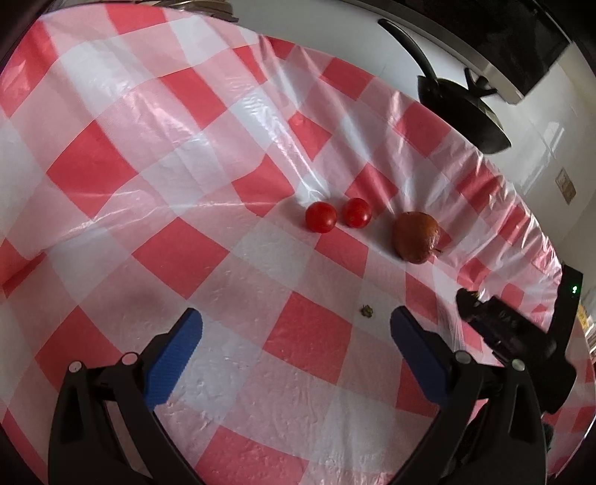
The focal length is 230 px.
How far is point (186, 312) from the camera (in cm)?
9.7
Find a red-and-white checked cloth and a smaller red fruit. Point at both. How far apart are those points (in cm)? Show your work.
Red-and-white checked cloth: pixel (168, 147), depth ≈ 13.1 cm
Smaller red fruit: pixel (321, 214), depth ≈ 21.9 cm
Difference in the image plane ≈ 11.9 cm
Depth difference = 21.9 - 13.1 = 8.8 cm
Total distance = √(difference in the image plane² + depth difference²) = √(11.9² + 8.8²) = 14.8 cm
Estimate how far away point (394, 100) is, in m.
0.213
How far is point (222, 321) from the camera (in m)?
0.134
